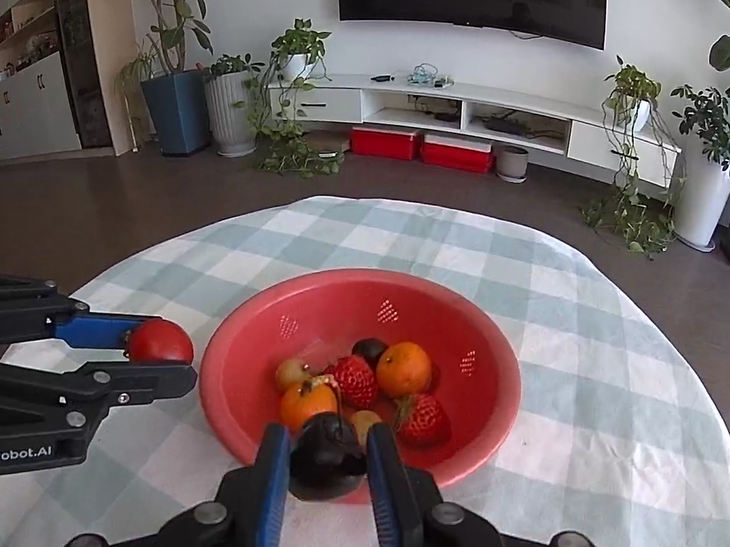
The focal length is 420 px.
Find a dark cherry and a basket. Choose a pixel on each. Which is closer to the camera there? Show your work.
Dark cherry: at (328, 460), depth ≈ 12.1 cm
Basket: at (495, 348), depth ≈ 25.6 cm
Depths: 12.1 < 25.6
Closer to the camera: dark cherry
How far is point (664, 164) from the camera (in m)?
1.253
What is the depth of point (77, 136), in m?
2.762
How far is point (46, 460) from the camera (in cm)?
11.0
